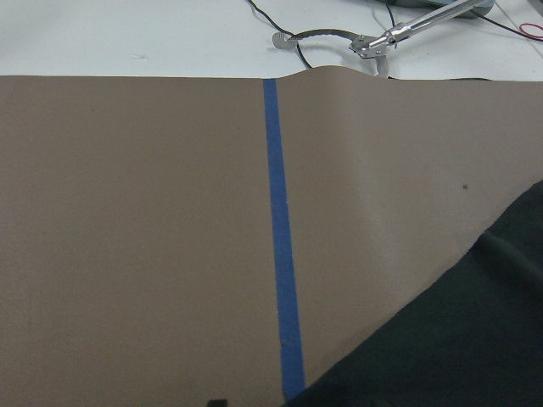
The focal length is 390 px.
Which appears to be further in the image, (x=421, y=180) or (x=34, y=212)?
(x=421, y=180)

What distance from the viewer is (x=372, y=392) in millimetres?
172

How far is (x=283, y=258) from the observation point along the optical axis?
0.215 m

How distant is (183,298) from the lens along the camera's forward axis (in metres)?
0.199

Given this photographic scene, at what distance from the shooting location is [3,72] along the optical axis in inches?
18.87

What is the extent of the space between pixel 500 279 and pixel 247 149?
0.551ft

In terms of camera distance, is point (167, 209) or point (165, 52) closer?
point (167, 209)

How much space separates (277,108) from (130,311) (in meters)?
0.177

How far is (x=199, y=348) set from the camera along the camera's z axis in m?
0.184

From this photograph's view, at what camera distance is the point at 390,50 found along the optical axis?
1.801 ft

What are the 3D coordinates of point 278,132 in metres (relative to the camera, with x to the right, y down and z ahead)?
(0.005, -0.052, 0.278)

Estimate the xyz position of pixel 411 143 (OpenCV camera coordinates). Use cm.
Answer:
(9.8, -4.4, 27.7)

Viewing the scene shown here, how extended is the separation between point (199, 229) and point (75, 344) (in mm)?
83

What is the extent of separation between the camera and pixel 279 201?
0.786ft

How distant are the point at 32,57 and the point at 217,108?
1.172 ft

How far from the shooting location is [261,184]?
248mm

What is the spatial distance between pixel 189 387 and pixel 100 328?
52 millimetres

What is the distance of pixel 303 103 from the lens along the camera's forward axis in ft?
0.976

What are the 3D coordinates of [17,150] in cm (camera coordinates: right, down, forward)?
(-16.7, -3.6, 25.7)

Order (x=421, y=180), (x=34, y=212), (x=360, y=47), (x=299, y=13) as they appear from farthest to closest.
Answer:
(x=299, y=13) → (x=360, y=47) → (x=421, y=180) → (x=34, y=212)

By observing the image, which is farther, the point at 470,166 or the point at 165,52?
the point at 165,52

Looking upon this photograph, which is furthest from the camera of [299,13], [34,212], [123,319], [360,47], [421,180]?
[299,13]

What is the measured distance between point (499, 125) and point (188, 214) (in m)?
0.237
